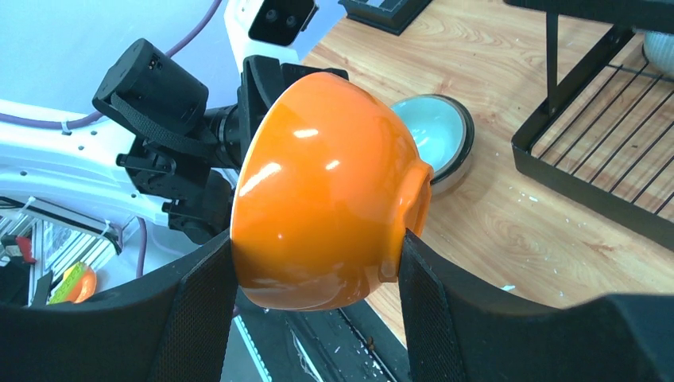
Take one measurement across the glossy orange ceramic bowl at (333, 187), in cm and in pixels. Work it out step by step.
Actual span ≈ 9.6 cm
Opposite edges: (275, 307), (379, 101)
Apparent span = √((379 - 275)² + (307 - 101)²) = 231 px
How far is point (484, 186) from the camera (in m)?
0.400
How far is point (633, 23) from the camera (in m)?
0.166
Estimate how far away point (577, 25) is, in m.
0.435
